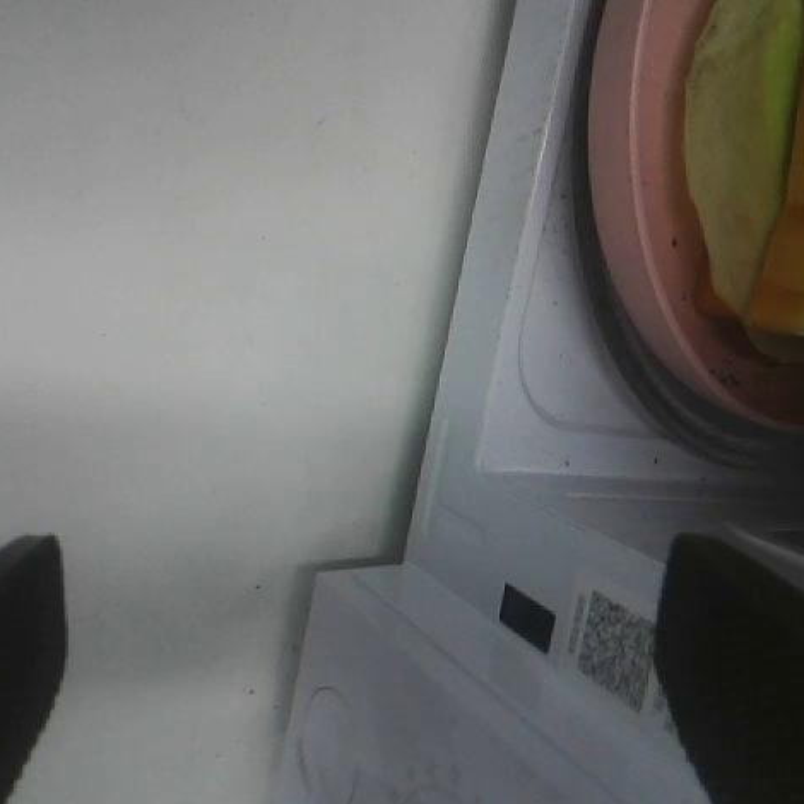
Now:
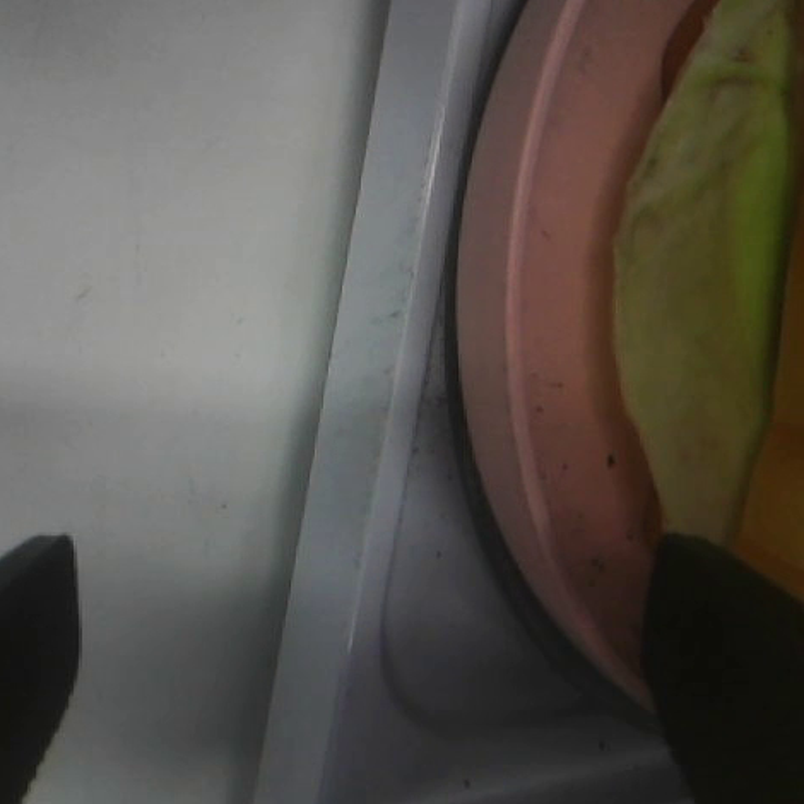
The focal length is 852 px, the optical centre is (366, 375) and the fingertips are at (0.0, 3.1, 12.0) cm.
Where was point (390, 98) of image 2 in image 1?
out of view
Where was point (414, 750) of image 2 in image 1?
[535, 431]
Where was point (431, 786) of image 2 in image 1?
[545, 460]
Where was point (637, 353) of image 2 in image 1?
[698, 158]
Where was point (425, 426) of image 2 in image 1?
[552, 212]
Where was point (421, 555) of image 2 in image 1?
[545, 301]
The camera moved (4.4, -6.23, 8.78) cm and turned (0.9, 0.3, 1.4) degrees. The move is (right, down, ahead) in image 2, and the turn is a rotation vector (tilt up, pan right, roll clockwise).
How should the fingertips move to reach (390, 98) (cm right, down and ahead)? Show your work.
Same point in image 1: out of view, so can't triangulate
Depth by eye ≈ 19.2 cm
Right of the camera = (x - centre x) · depth / focal length = (390 - 366) · 19.2 / 852 = 0.5 cm
Down from the camera = (y - centre y) · depth / focal length = (98 - 375) · 19.2 / 852 = -6.2 cm
Offset = (right, down, depth) - fingertips = (0.5, -6.2, 19.2) - (0.0, 3.1, 12.0) = (0.5, -9.3, 7.2) cm
Between the fingers? no
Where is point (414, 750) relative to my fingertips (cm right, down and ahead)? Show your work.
Same point in image 1: (535, 431)
Lens distortion: small
Corrected for the turn = (535, 431) rotated by (-0.9, -0.3, -1.4) degrees = (532, 440)
Disparity in y = 440 - 750 = -310 px
Pixels from centre = 440 - 375 = 65 px
Depth = (focal length · move down - pixels from centre · move ahead) / disparity = (852 · (-6.23) - 65 · 8.78) / (-310) = (-5307.96 - 570.7) / (-310) = -5878.66 / (-310) = 19.0 cm
Right of the camera = (x - centre x) · depth / focal length = (414 - 366) · 19.0 / 852 = 1.1 cm
Down from the camera = (y - centre y) · depth / focal length = (750 - 375) · 19.0 / 852 = 8.4 cm
Offset = (right, down, depth) - fingertips = (1.1, 8.4, 19.0) - (0.0, 3.1, 12.0) = (1.1, 5.3, 7.0) cm
Between the fingers? no
